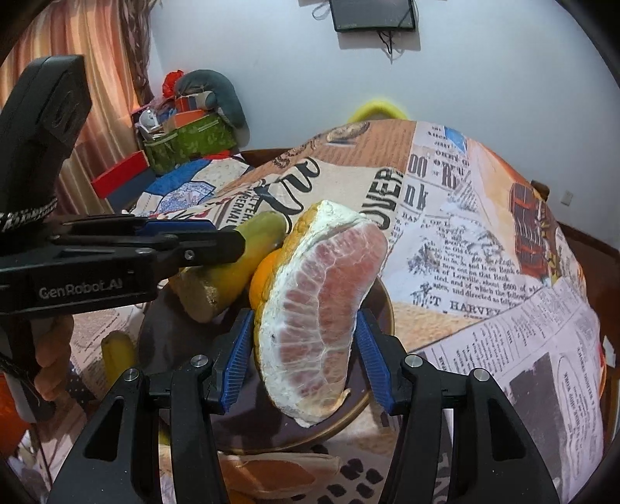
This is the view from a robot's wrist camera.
Q1. The surface at <381, 325> and the peeled pink pomelo wedge near <316, 318>: which one is nearer to the camera?
A1. the peeled pink pomelo wedge near <316, 318>

Q2. I'd like to know which is nearer the camera: the surface at <134, 88> or the surface at <435, 142>.
A2. the surface at <435, 142>

Q3. Along the optical axis, what's the offset from the surface at <422, 379> to the surface at <290, 77>?
A3. 102.9 centimetres

Q4. Where along the depth axis is the surface at <491, 306>, counting from the camera?
A4. 14.8 centimetres

Q5. how far away is the surface at <500, 339> from the camera in this shot
A5. 12.3 centimetres

Q6. How distant is the peeled pink pomelo wedge near <316, 318> from the surface at <435, 142>?
A6. 42.2 centimetres

